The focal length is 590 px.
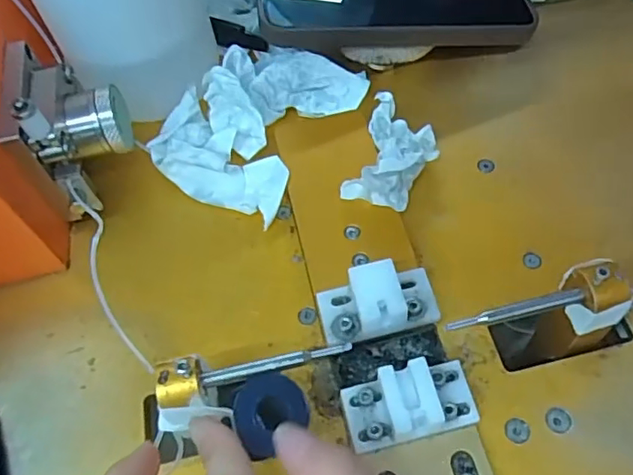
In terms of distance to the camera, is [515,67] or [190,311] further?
[515,67]

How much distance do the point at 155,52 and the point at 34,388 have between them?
0.170 metres

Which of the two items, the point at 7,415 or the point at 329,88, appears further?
the point at 329,88

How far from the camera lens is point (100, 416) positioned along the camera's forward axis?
262 mm

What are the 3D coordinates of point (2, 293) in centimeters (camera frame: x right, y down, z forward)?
(-15.4, 2.8, 29.8)

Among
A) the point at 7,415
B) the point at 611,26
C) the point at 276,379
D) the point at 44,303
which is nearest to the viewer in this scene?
the point at 276,379

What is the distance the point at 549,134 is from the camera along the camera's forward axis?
323 millimetres

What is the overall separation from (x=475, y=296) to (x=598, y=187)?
9.4 centimetres

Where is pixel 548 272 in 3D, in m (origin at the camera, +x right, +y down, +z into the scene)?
(0.109, 0.016, 0.276)

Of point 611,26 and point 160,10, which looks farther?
point 611,26

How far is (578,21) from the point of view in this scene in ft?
1.208

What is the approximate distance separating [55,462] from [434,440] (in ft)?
0.518

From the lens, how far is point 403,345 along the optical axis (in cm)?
27.5

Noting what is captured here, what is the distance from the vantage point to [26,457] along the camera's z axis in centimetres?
25.5

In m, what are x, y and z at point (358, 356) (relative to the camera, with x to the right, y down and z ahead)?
(0.020, 0.055, 0.273)

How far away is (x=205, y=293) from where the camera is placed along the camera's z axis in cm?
29.0

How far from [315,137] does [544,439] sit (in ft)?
0.599

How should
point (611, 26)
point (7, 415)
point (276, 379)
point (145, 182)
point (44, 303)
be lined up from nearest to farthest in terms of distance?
point (276, 379)
point (7, 415)
point (44, 303)
point (145, 182)
point (611, 26)

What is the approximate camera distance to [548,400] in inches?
9.72

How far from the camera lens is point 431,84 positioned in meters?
0.347

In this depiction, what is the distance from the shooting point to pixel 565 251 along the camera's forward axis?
28.2 centimetres

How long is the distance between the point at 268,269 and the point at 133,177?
9.8 cm

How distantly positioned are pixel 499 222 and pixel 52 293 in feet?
0.733
